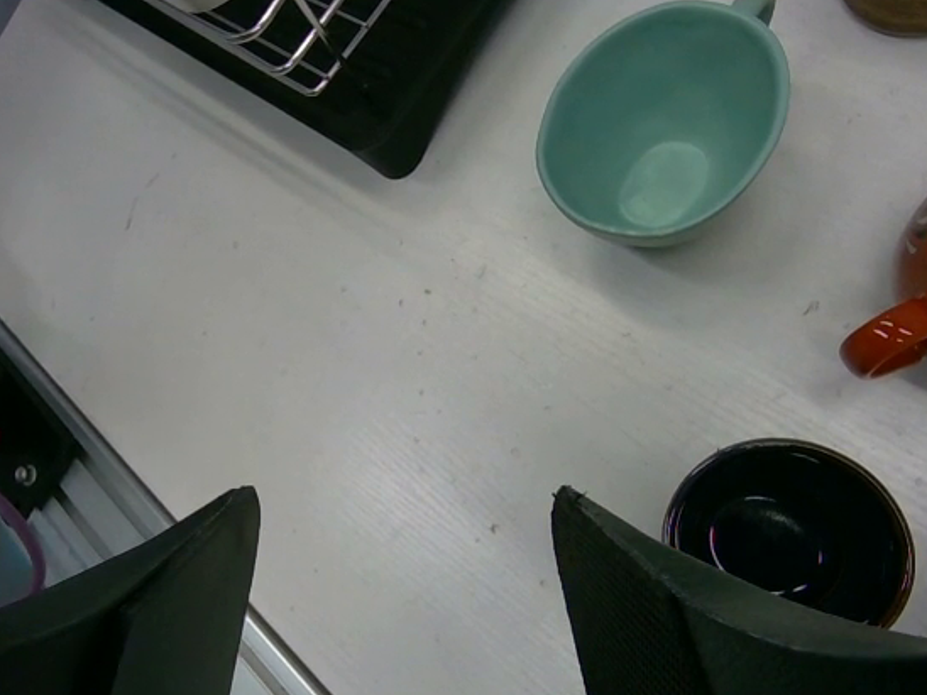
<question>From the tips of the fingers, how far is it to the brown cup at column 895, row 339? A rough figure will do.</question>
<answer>Measured at the fingertips, my distance to the brown cup at column 895, row 339 is 17 centimetres.</answer>
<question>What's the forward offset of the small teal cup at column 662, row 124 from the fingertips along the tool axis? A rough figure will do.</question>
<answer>In the gripper's forward direction, the gap from the tips to the small teal cup at column 662, row 124 measures 20 centimetres.</answer>
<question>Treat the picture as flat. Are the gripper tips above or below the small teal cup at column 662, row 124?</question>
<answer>In the picture, the gripper tips are below the small teal cup at column 662, row 124.</answer>
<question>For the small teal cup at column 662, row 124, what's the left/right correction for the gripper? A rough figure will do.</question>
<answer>The arm's lateral step to align the jaws with the small teal cup at column 662, row 124 is 11 centimetres to the right.</answer>
